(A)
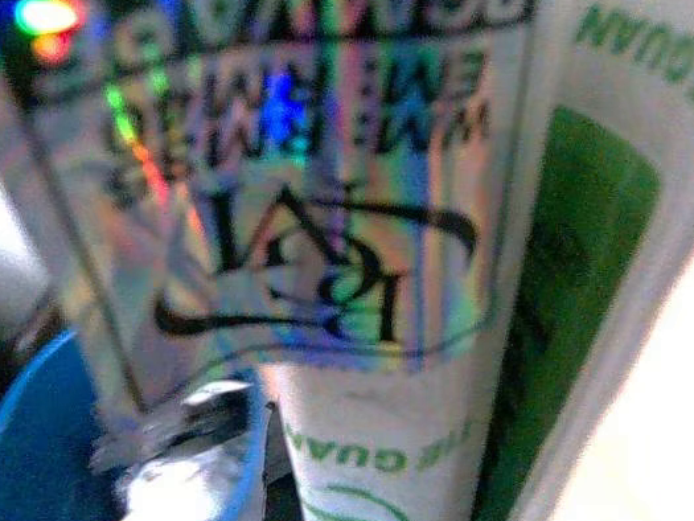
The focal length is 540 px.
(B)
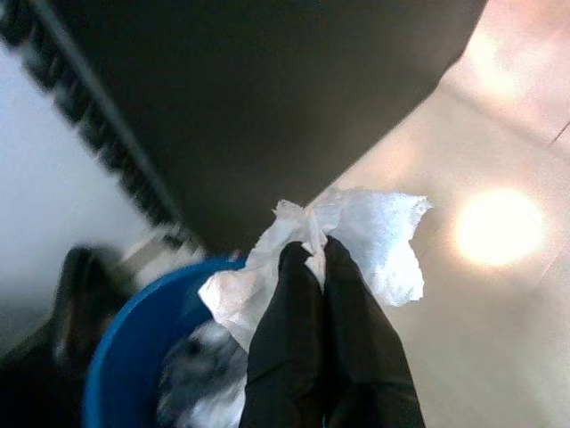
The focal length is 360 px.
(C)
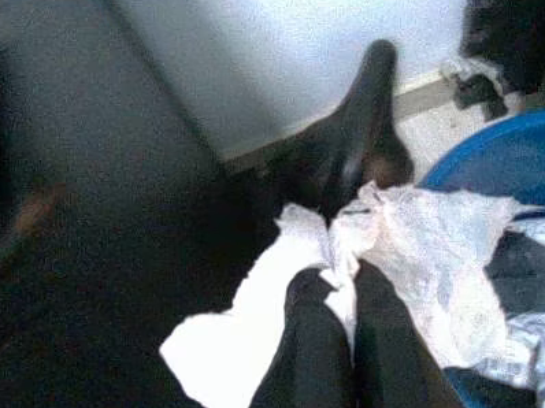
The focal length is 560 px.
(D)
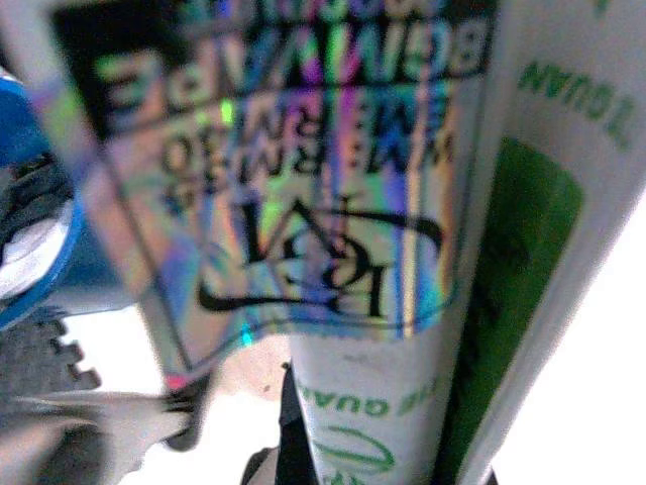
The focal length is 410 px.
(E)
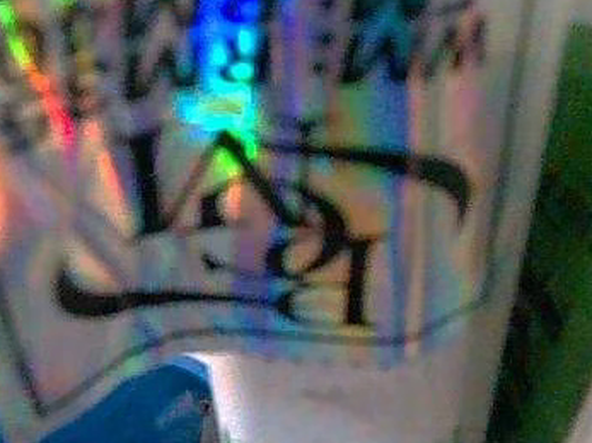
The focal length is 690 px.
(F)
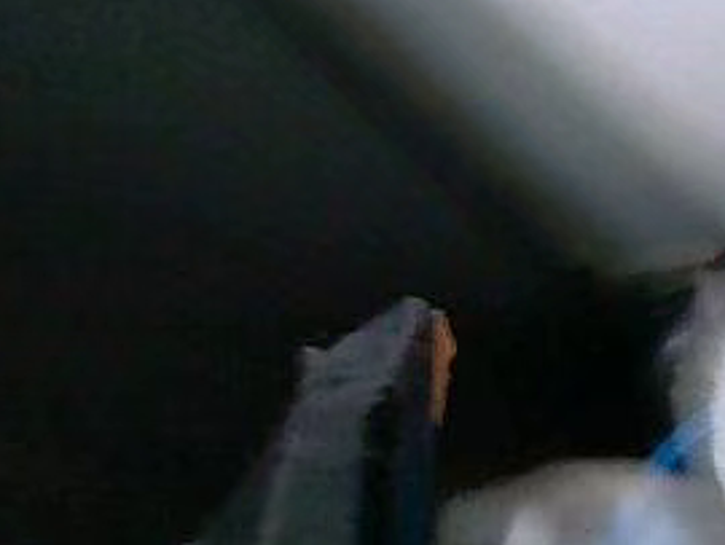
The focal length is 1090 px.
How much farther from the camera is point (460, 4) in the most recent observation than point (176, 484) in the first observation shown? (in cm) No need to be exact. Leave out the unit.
11
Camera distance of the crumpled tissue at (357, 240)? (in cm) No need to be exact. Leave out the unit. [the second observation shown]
11
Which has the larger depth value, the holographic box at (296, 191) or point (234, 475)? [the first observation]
point (234, 475)
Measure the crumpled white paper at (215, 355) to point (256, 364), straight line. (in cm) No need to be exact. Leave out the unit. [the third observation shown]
1
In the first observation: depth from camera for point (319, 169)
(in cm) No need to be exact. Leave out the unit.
6
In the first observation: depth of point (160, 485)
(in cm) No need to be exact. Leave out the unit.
52
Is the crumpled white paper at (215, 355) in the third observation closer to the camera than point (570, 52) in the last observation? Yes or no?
Yes
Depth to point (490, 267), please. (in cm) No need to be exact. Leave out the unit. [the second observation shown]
75
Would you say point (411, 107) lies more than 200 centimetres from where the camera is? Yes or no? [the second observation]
No
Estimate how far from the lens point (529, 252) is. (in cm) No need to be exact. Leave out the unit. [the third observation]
48
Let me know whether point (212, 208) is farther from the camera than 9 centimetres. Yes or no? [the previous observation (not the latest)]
No
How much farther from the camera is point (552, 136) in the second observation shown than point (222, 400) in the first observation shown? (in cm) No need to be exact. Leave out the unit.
35
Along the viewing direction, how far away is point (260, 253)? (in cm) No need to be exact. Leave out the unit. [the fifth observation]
7
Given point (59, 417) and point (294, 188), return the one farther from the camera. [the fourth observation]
point (59, 417)
